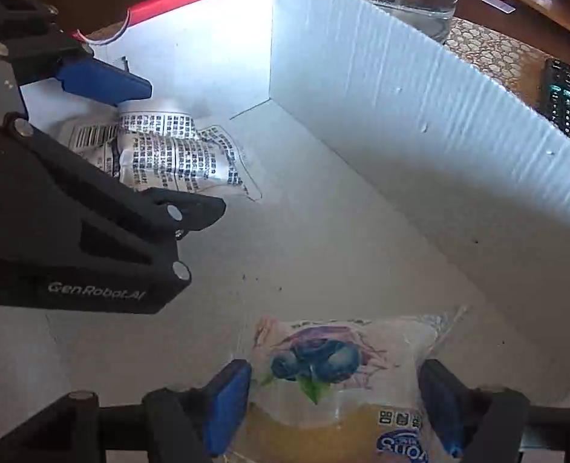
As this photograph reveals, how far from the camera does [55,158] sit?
0.384 feet

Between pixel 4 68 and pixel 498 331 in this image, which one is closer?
pixel 4 68

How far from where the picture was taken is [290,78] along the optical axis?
11.24 inches

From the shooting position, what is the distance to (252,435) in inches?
4.94

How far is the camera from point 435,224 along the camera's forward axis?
0.780 ft

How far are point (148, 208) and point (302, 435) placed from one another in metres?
0.086

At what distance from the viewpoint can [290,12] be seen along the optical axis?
248 mm

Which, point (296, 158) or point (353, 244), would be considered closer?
point (353, 244)

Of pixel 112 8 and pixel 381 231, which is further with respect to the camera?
pixel 112 8

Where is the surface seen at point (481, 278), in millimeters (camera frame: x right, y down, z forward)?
(105, 25, 224)

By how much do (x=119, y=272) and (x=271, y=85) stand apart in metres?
0.228

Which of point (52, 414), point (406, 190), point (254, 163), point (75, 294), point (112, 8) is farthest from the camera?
point (112, 8)

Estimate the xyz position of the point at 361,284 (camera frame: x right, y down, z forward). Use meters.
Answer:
(0.040, 0.028, 0.234)

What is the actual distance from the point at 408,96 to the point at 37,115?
187 millimetres

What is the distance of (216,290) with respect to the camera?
23.2 cm

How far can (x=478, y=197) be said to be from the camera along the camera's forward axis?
0.201 meters

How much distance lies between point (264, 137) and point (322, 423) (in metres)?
0.214

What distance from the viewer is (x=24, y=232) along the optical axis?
0.305 ft

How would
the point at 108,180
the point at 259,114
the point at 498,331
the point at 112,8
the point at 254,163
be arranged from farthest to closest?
1. the point at 112,8
2. the point at 259,114
3. the point at 254,163
4. the point at 498,331
5. the point at 108,180

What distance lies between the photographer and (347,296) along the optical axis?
230 millimetres

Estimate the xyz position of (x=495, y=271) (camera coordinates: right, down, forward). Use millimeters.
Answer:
(108, 20, 214)

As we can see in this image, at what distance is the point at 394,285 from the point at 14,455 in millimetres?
204

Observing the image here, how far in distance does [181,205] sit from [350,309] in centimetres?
10.3
